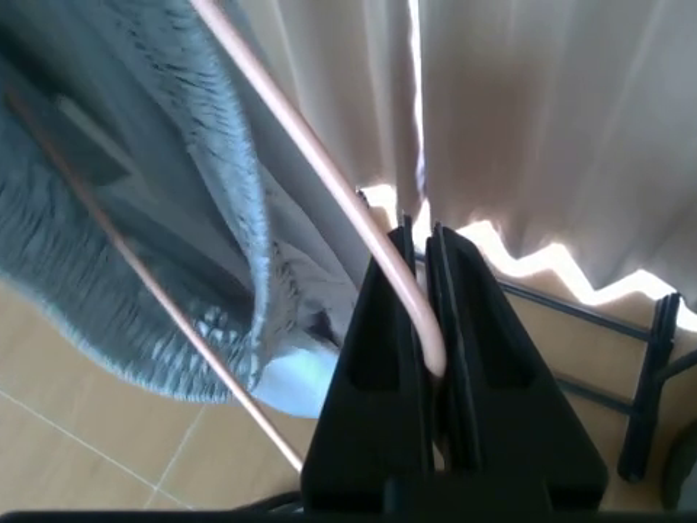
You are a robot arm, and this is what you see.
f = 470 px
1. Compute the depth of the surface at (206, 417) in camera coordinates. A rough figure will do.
42 in
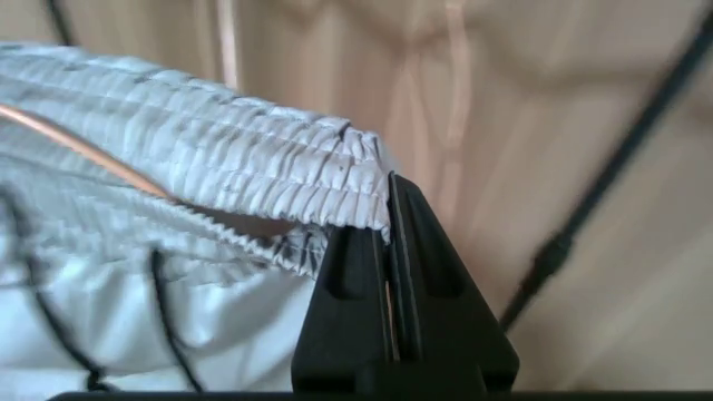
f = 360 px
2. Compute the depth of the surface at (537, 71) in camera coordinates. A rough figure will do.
19 in
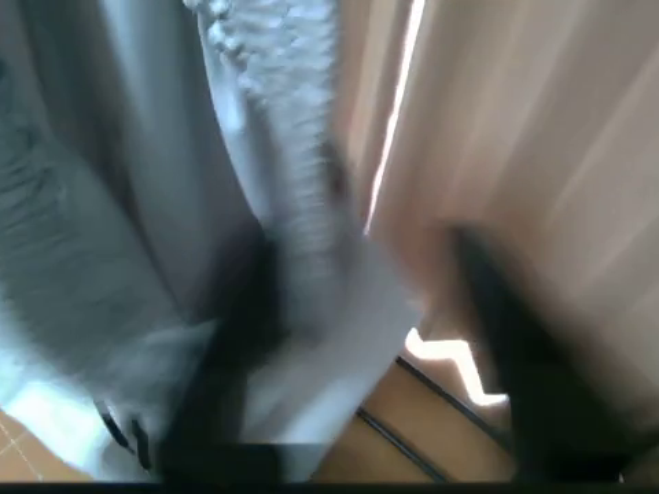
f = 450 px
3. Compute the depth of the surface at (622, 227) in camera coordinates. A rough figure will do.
25 in
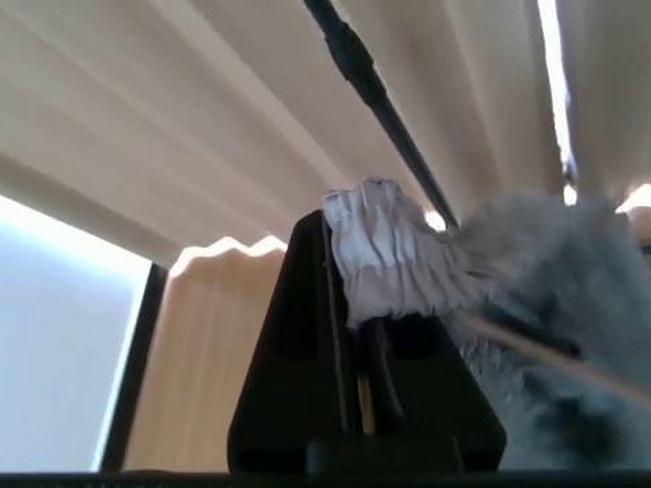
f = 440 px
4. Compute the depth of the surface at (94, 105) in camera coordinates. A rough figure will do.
32 in
